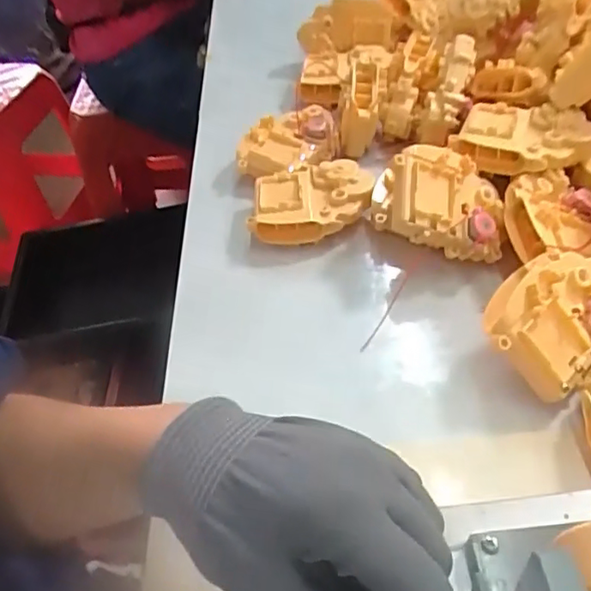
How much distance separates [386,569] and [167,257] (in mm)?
1065

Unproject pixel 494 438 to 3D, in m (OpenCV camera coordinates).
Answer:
(0.116, 0.084, 0.352)

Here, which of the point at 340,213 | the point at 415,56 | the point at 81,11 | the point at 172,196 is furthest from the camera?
the point at 172,196

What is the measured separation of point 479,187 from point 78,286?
3.634 ft

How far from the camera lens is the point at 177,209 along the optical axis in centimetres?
120.5

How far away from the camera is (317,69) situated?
0.58 m

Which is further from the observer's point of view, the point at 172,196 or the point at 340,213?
the point at 172,196

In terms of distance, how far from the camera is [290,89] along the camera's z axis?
705 millimetres

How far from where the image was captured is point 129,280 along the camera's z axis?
1291mm

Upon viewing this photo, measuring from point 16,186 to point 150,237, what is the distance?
1.154 ft

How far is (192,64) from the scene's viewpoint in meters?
0.94

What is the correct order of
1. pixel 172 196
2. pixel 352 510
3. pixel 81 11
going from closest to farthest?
pixel 352 510
pixel 81 11
pixel 172 196

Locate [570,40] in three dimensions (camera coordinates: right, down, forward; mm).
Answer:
(223, -207, 484)

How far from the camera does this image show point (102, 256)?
4.221 feet

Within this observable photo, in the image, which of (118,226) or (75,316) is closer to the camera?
(118,226)

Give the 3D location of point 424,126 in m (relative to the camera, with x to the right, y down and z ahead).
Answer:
(0.110, -0.144, 0.512)

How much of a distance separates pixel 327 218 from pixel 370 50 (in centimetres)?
25.6

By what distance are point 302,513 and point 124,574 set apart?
14.1 cm

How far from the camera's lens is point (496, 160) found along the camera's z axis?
0.46 m

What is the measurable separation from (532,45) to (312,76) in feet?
0.67

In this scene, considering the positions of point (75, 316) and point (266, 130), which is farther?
point (75, 316)

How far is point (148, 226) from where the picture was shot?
1.21 m

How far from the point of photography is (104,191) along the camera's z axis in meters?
1.30
